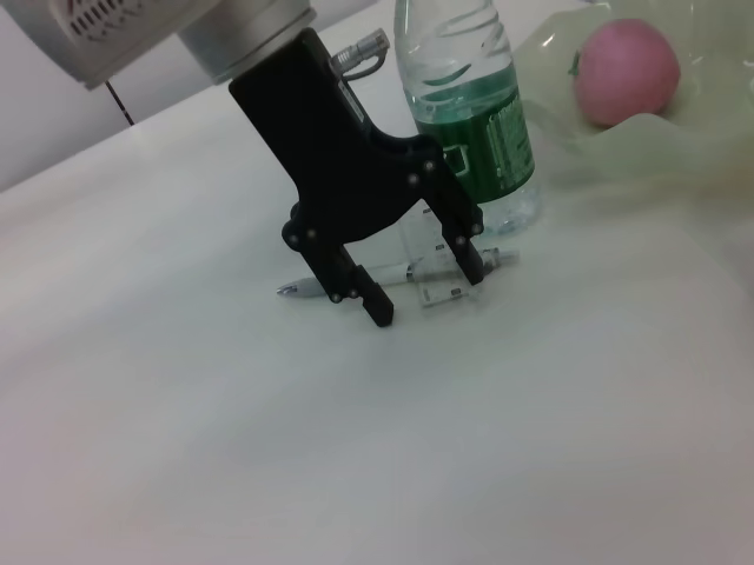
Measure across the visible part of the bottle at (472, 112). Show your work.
Physical size: about 5.7 cm
Edges: (416, 124), (521, 102)
Size in pixels = sqrt((521 - 416)^2 + (124 - 102)^2) = 107 px
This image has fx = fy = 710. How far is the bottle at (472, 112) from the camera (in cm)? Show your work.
Distance = focal length * physical size / size in pixels = 710 * 5.7 / 107 = 37.8 cm
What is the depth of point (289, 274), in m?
0.469
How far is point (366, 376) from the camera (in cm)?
37.1
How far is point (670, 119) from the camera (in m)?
0.466
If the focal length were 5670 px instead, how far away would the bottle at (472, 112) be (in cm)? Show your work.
Distance = focal length * physical size / size in pixels = 5670 * 5.7 / 107 = 302.0 cm
